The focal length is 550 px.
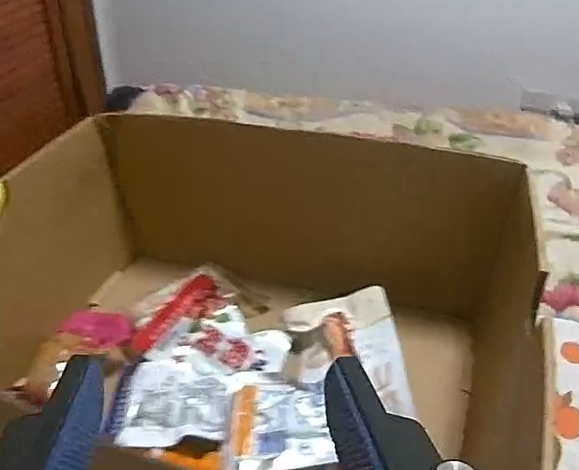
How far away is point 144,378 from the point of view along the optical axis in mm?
316

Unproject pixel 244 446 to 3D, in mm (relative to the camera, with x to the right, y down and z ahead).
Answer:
(-22, 111, 272)

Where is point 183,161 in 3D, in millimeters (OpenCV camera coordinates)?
(-75, -52, 382)

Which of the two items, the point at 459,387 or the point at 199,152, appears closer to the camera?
the point at 459,387

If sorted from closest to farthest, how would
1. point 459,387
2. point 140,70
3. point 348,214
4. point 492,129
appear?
point 459,387
point 348,214
point 492,129
point 140,70

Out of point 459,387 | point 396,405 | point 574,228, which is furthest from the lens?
point 574,228

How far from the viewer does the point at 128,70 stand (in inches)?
90.63

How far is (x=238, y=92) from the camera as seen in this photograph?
144.2cm

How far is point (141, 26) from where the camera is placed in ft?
7.106

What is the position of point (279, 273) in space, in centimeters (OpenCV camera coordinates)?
(-0.7, 2.9, 40.6)

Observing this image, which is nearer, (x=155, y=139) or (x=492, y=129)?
(x=155, y=139)

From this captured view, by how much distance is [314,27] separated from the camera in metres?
2.012

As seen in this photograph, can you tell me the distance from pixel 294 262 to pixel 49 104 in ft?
3.424

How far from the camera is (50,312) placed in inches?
13.72

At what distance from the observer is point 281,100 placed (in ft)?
4.691

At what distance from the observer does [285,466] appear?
26.1 cm

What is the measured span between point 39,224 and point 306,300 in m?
0.195

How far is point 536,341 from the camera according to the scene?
0.663ft

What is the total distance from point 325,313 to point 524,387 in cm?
17.0

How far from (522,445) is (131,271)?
1.082 feet

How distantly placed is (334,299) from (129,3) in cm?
214.6

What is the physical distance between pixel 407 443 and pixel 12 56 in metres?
1.215

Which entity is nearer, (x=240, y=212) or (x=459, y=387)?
(x=459, y=387)
